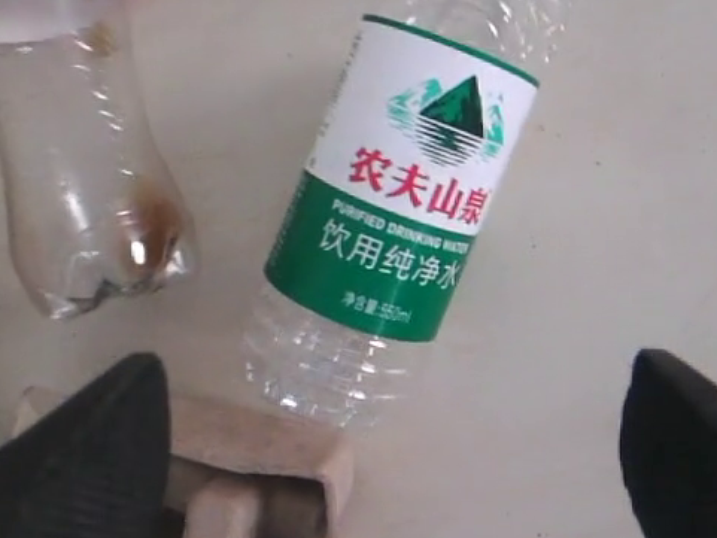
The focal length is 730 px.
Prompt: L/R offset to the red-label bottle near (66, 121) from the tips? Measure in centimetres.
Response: left by 13.4

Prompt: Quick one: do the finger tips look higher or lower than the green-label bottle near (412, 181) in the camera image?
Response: lower

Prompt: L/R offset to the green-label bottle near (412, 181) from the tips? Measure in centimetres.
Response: right by 0.5

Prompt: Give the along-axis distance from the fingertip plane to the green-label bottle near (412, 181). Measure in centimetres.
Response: 10.4

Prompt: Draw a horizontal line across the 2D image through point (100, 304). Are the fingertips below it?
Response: yes

